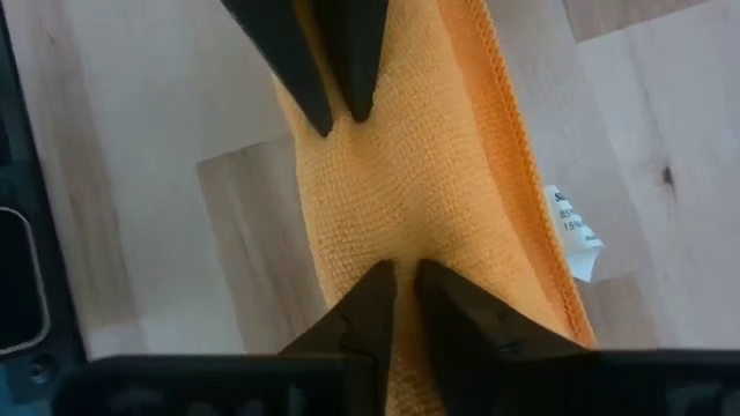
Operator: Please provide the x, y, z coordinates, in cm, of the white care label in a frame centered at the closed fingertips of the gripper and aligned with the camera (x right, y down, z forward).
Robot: 4.7, -0.9, -0.9
